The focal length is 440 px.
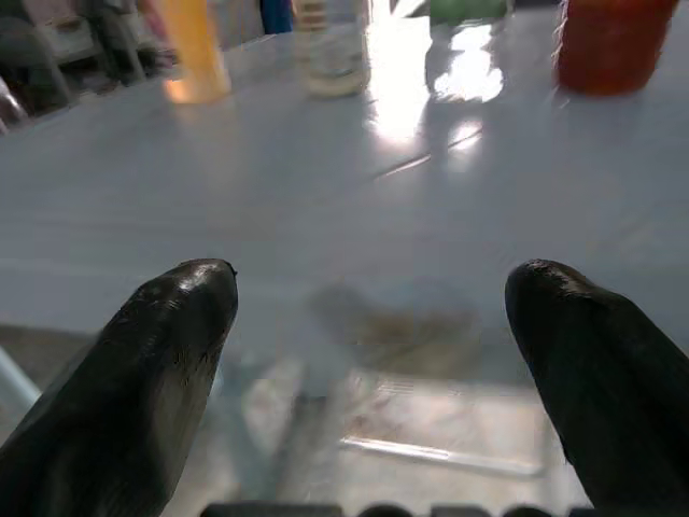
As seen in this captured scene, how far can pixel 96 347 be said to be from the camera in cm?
6.4

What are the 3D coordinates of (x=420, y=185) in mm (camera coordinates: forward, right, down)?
(221, 36, -36)

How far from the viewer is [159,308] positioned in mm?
70

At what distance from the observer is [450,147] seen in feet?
0.834

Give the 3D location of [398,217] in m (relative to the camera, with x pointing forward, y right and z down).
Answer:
(0.201, 0.023, -0.018)

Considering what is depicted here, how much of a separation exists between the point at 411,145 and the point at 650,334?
8.33 inches

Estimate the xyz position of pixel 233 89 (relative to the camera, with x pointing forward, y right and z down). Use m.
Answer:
(0.437, -0.115, -0.167)

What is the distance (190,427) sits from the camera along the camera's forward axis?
0.263 feet

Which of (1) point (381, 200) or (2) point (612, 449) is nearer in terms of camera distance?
(2) point (612, 449)

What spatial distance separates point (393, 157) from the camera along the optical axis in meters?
0.252

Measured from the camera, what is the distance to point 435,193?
21.3 centimetres

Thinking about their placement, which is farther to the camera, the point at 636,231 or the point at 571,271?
the point at 636,231

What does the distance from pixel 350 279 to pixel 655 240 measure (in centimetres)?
11.5

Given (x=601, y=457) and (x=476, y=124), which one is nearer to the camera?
(x=601, y=457)

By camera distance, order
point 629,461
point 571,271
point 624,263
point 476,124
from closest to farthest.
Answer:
point 629,461 < point 571,271 < point 624,263 < point 476,124

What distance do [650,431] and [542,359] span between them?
2.8cm

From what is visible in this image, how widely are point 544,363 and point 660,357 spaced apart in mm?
27

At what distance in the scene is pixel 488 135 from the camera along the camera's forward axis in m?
0.260

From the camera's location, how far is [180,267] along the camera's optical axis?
0.287 ft

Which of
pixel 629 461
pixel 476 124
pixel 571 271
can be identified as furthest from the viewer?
pixel 476 124

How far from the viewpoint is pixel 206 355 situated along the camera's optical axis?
0.285 ft
